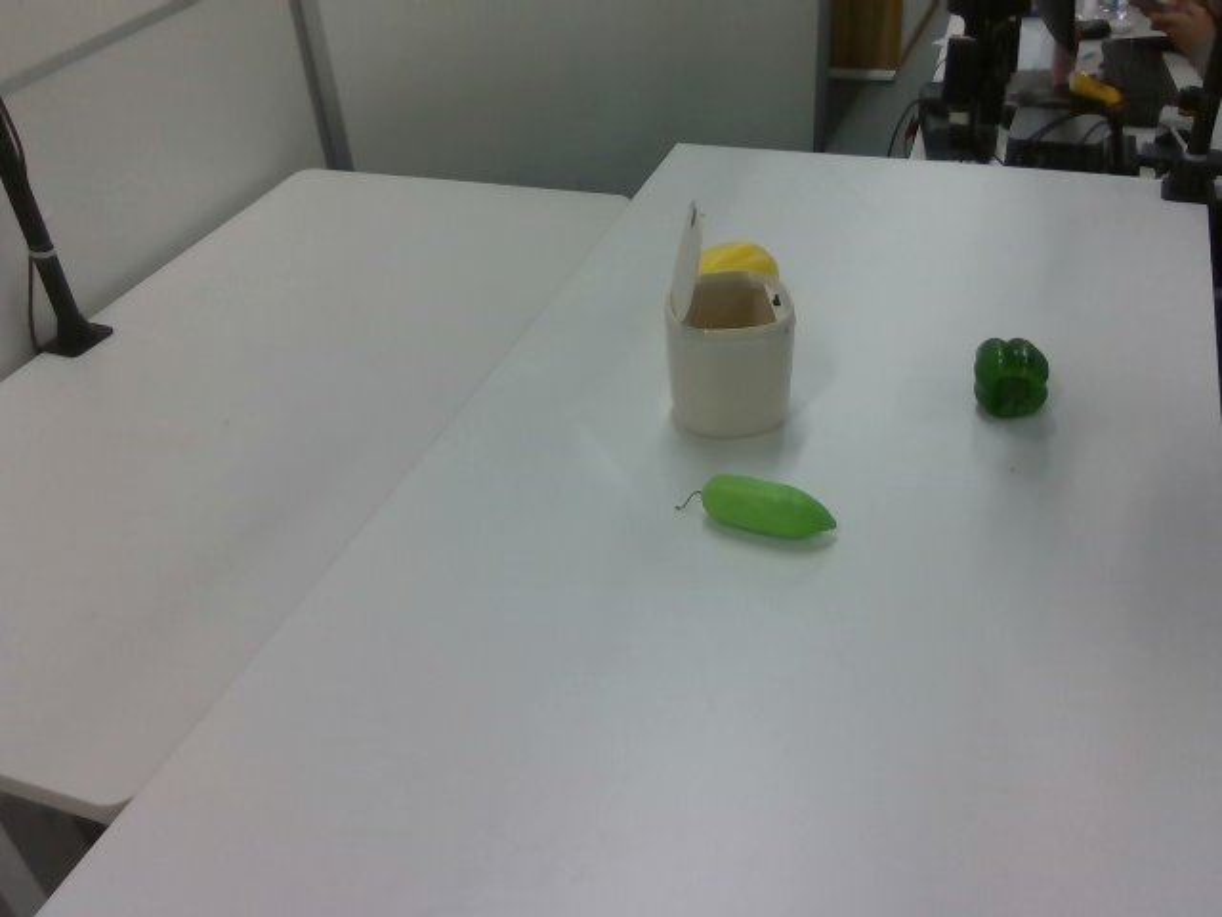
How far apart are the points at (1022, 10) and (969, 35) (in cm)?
4.9
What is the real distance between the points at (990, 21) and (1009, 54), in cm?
6.3
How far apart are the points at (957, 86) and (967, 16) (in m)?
0.06
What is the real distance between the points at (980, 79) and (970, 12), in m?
0.06
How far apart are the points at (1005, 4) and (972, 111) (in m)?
0.09
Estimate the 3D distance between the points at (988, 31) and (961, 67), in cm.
4.6
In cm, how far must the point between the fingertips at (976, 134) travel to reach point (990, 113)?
4.4
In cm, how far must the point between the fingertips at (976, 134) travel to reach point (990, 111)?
4.4
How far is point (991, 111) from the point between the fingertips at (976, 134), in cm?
4.4
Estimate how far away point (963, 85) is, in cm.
107.2
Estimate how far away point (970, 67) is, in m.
1.03
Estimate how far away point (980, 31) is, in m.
1.04
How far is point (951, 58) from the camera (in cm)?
103.6
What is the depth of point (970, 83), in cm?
103.4
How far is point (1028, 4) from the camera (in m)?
1.04
